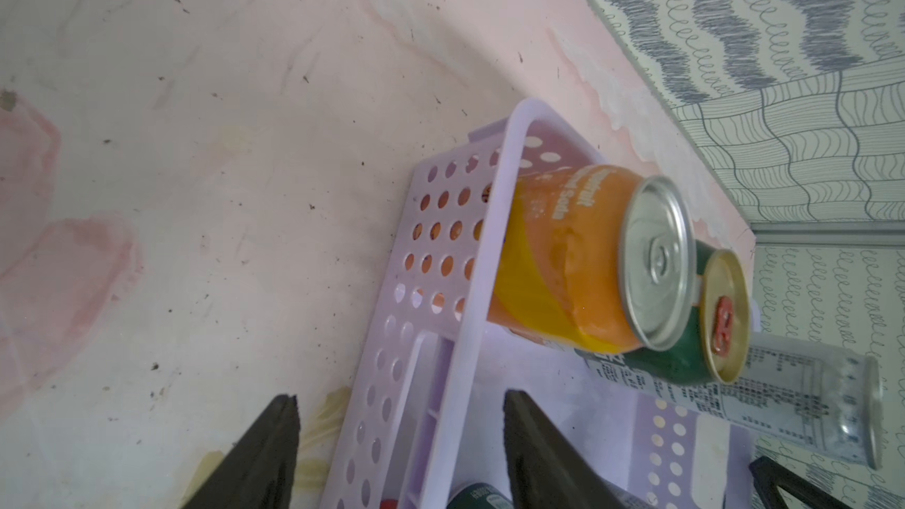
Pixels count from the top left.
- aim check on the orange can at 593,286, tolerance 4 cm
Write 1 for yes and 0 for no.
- 0
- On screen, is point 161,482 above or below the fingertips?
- below
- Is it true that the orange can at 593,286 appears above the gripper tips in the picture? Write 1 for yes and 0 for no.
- 1
